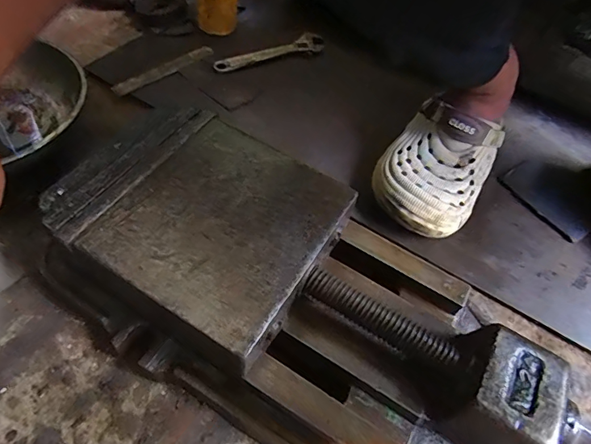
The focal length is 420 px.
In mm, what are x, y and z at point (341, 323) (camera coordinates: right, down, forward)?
(38, 83, 349)

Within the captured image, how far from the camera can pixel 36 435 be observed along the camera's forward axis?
0.34m

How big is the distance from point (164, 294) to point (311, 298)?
4.80 inches

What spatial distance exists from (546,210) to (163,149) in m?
0.47

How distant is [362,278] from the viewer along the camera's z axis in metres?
0.37

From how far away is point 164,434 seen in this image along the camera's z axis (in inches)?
13.86

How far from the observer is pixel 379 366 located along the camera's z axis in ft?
1.08

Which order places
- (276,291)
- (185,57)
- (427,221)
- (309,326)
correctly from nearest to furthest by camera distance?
(276,291) → (309,326) → (427,221) → (185,57)

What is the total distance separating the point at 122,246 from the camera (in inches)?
12.34

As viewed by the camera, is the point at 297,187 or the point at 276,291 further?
the point at 297,187

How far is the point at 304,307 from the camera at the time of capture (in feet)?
1.15

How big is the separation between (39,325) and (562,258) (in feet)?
1.86

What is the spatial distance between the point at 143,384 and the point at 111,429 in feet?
0.13

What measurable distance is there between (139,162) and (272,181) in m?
0.12

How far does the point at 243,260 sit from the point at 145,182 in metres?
0.11

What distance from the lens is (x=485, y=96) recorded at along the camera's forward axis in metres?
0.47

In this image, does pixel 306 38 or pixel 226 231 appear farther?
pixel 306 38

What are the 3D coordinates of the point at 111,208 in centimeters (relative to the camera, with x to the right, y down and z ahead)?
(-14.6, -1.0, 33.1)

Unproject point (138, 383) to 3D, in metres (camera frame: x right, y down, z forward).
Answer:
(-0.139, 0.142, 0.371)

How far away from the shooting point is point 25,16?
263 mm

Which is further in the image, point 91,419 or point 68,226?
point 91,419

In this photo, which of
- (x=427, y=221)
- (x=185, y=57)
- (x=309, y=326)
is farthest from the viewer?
(x=185, y=57)

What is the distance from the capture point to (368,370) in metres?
0.33
